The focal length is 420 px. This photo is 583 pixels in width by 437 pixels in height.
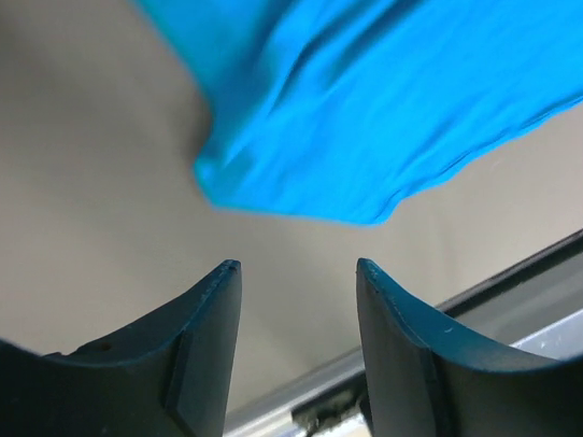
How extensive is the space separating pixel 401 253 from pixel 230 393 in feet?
0.70

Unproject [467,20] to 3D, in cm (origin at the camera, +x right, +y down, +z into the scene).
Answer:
(9.4, -10.5, 22.0)

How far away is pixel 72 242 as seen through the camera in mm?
244

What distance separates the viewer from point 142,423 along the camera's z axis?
0.06 meters

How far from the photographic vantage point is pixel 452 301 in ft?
1.35

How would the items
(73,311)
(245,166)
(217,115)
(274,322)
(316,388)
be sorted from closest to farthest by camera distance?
(217,115), (245,166), (73,311), (274,322), (316,388)

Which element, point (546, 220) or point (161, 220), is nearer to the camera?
point (161, 220)

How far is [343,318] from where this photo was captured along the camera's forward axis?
1.226 ft

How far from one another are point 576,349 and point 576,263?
23.1 cm

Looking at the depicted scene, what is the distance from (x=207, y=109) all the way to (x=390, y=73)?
0.332 feet

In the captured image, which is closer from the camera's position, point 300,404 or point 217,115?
point 217,115

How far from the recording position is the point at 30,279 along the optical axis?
252 mm

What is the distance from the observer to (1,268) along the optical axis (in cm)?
24.1

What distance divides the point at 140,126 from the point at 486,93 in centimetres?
20.3

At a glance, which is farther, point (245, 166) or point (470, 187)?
point (470, 187)

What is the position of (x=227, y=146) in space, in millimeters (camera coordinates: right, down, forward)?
(-33, -37, 217)

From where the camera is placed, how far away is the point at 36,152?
204 millimetres

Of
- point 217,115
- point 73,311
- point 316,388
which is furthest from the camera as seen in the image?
point 316,388

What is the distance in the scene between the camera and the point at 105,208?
235 mm

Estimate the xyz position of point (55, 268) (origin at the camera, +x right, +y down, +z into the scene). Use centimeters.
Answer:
(-14.2, 3.0, 25.2)

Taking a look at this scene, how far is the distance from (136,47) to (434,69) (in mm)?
157

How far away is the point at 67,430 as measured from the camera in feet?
0.15

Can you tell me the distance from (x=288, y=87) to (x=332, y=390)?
0.34m
